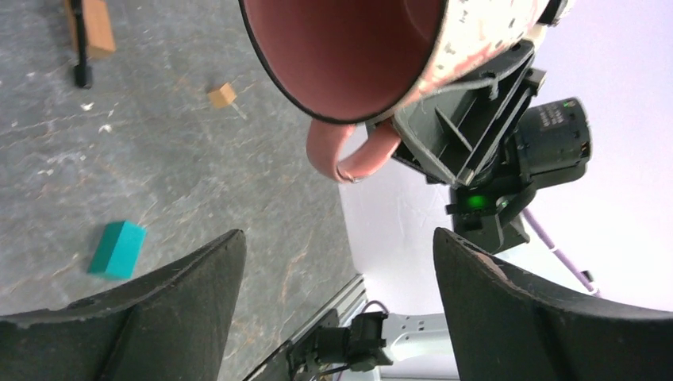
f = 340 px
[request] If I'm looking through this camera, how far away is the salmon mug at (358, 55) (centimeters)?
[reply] 15.9 cm
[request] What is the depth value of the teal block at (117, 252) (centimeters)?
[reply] 30.6 cm
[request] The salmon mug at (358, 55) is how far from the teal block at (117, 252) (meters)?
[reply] 0.282 m
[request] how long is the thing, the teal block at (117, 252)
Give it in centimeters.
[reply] 5.2 cm
